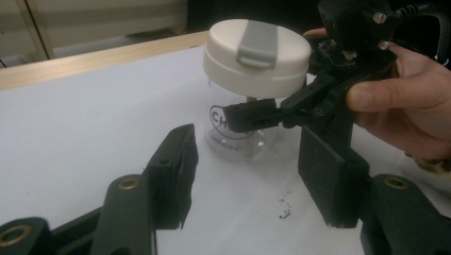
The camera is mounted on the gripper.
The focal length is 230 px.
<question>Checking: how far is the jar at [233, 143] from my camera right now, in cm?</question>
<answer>21.5</answer>
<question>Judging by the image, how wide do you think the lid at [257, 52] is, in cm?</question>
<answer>7.5</answer>
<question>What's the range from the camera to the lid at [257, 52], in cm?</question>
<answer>14.8</answer>
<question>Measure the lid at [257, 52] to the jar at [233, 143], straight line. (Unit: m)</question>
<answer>0.093</answer>
